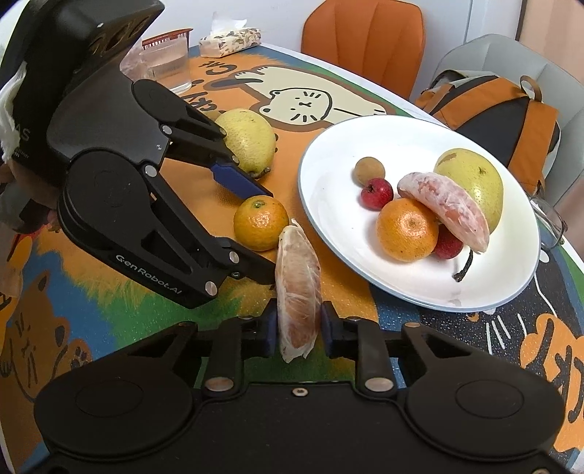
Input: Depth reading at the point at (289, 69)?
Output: about 0.450 m
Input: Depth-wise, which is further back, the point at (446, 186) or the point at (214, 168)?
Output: the point at (214, 168)
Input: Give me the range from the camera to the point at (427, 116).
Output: about 0.338 m
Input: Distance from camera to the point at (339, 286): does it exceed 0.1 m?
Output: yep
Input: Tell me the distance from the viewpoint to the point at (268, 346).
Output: about 0.097 m
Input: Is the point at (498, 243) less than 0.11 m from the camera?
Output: nope
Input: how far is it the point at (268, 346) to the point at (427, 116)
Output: about 0.384 m
